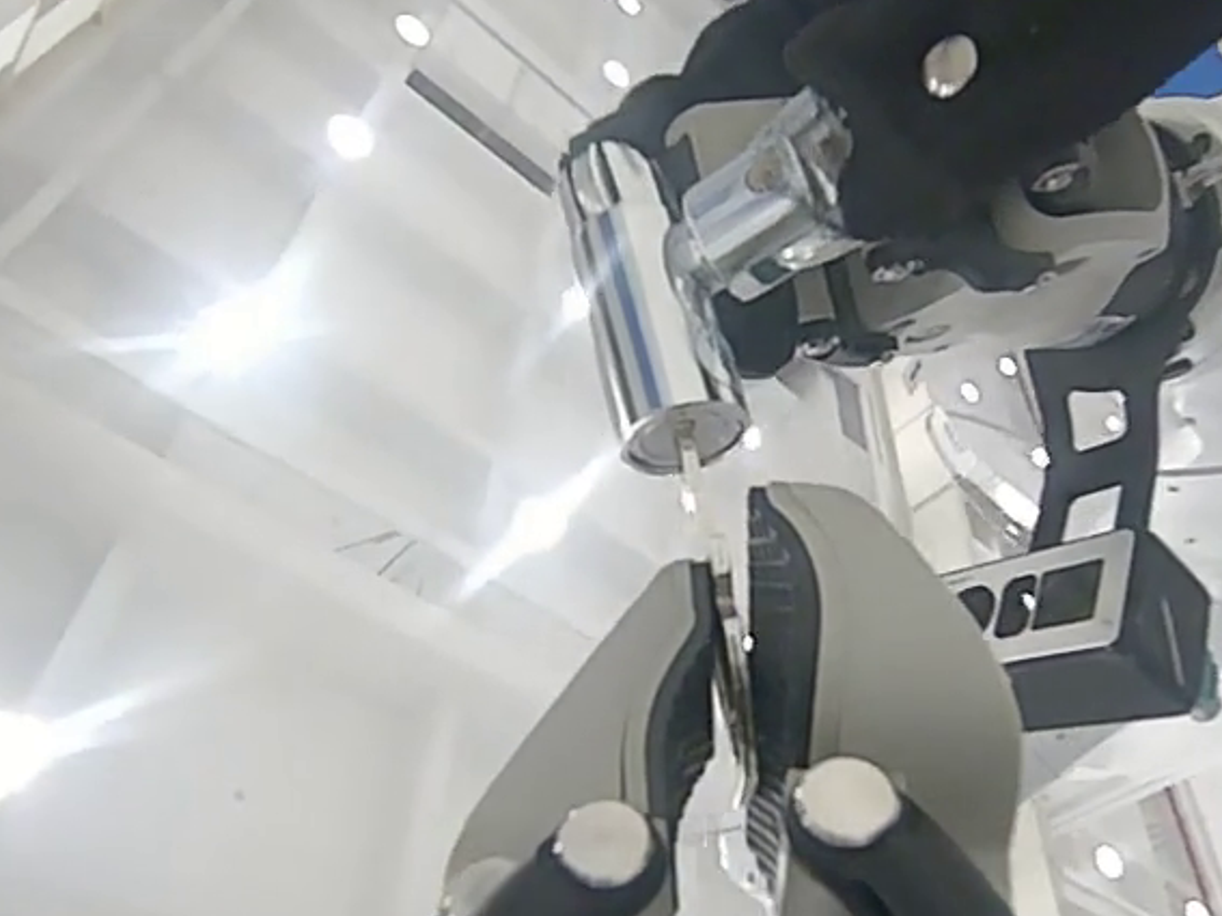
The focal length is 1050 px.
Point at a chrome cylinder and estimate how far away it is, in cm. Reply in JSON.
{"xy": [667, 371], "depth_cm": 14.6}
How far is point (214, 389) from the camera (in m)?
4.146
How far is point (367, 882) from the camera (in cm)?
370.4
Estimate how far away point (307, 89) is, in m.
4.940
